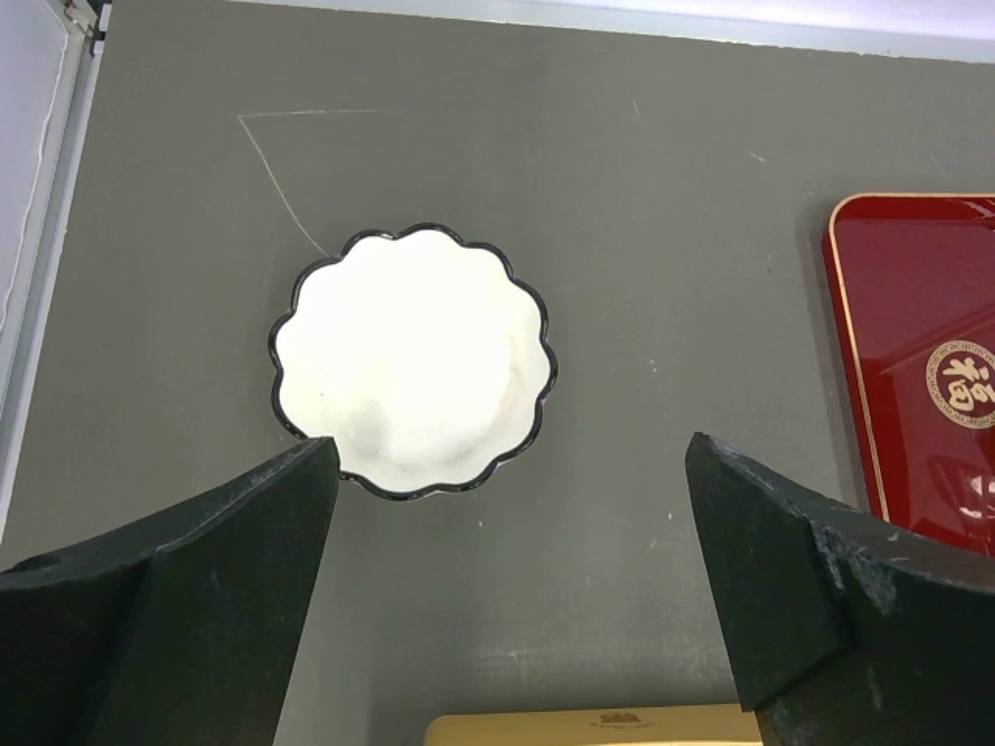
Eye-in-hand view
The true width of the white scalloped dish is 13 cm.
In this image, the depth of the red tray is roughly 39 cm.
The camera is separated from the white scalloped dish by 33 cm.
